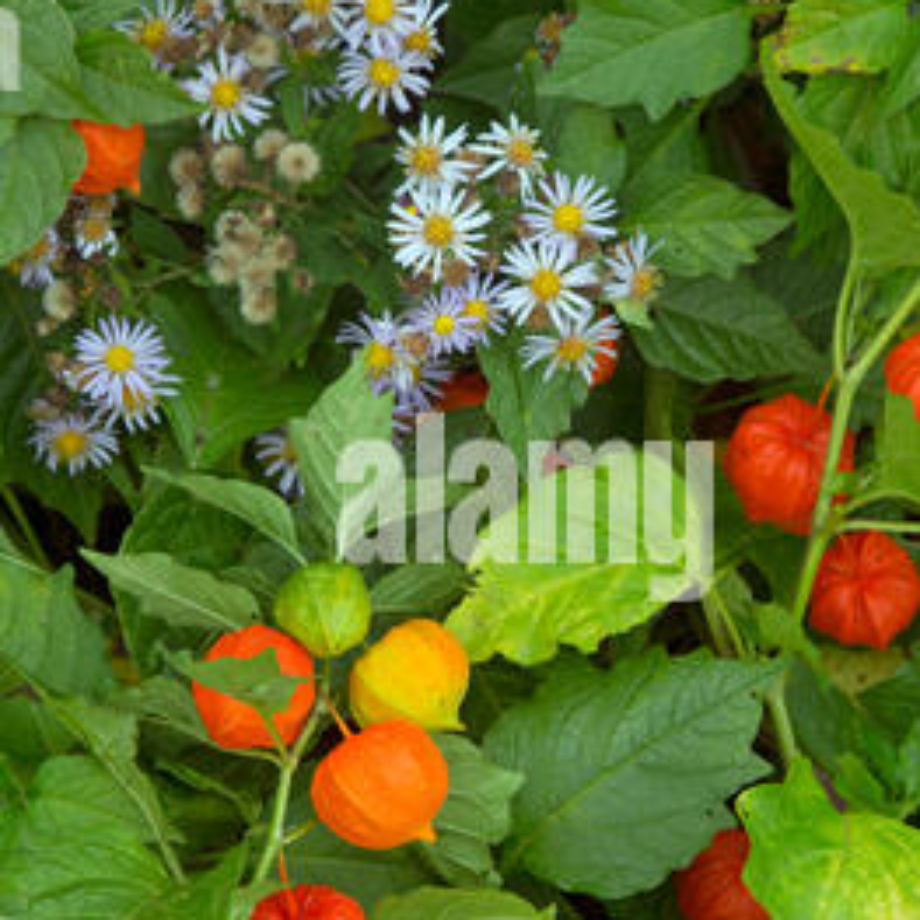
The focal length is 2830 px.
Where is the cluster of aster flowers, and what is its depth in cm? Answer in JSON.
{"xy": [498, 264], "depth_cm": 104.5}
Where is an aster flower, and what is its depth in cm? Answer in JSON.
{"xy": [124, 369], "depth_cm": 105.7}
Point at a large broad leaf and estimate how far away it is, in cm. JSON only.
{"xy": [844, 900], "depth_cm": 91.9}
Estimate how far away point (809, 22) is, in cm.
102.1
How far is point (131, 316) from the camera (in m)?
1.077
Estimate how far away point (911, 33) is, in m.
1.033
